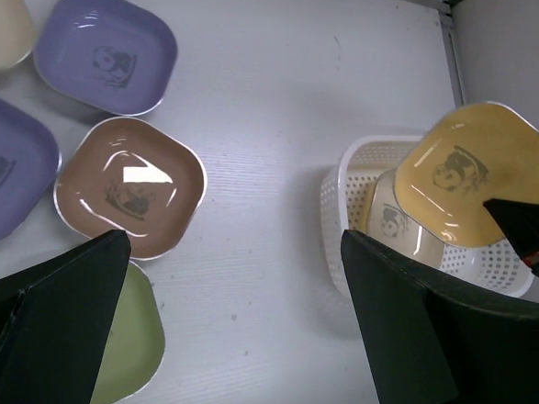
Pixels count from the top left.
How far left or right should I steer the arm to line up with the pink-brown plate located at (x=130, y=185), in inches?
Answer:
Left: 5.2 in.
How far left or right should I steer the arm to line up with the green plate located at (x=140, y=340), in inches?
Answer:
Left: 4.4 in.
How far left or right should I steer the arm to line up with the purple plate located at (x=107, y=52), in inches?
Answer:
Left: 6.5 in.
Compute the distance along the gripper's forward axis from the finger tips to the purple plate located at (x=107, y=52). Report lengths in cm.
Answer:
Around 33.6 cm.
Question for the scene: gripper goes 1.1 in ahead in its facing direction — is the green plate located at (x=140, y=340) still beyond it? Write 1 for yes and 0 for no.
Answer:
1
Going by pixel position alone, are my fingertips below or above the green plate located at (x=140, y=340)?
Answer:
Above.
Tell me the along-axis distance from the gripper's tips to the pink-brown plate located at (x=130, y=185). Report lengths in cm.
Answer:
Around 19.6 cm.
